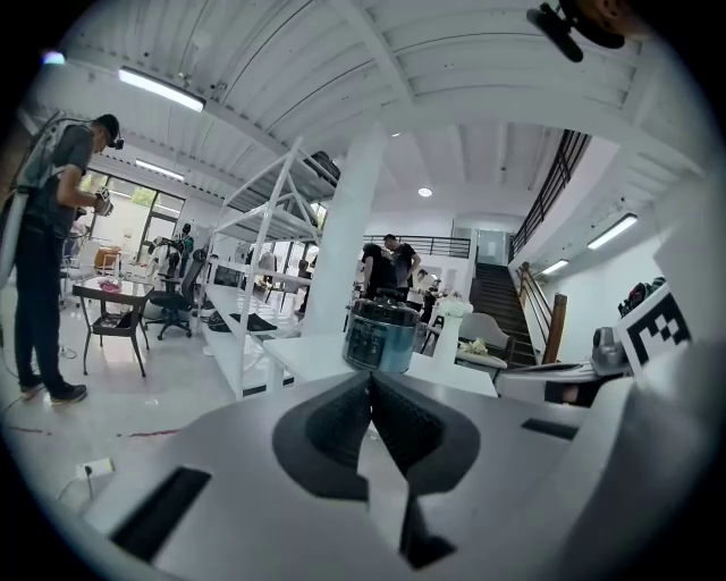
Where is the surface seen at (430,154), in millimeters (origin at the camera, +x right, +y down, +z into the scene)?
(2006, -4250, 4438)

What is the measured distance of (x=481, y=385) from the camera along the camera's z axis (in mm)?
553

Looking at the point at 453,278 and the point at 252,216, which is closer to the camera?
the point at 252,216

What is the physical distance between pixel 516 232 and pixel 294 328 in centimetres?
716.1

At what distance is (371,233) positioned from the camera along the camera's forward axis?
735.5 centimetres

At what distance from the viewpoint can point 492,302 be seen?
3526 millimetres

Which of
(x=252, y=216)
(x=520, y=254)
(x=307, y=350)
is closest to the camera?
(x=307, y=350)

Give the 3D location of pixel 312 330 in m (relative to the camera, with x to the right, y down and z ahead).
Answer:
(-0.391, 0.302, 1.178)

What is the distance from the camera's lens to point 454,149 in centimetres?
394.4

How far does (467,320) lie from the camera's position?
4.664ft

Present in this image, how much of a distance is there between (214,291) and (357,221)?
193.6 centimetres

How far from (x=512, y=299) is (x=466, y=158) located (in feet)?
14.64

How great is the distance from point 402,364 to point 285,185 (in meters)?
1.70

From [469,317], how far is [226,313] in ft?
6.80

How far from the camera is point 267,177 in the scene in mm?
1237

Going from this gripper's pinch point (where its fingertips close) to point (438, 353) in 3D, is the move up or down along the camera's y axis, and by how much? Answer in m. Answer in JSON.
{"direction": "down", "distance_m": 0.217}

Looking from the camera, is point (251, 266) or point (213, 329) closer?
point (251, 266)

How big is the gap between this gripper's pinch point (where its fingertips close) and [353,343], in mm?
415

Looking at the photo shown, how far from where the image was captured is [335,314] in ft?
4.09

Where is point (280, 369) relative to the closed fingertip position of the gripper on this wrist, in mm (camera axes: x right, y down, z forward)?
(-303, 223, 408)

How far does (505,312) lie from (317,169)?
421.4cm

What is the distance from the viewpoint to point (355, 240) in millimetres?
1290

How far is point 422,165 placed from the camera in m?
4.92

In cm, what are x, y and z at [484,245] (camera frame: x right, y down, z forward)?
(431.2, -158.0, 546.8)

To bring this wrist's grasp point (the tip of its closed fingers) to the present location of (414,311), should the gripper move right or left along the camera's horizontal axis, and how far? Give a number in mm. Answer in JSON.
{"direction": "right", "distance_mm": 148}

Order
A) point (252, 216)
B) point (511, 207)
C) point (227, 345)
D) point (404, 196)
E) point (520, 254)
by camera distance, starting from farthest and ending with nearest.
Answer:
point (404, 196) → point (511, 207) → point (520, 254) → point (227, 345) → point (252, 216)

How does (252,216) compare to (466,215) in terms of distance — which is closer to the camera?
(252,216)
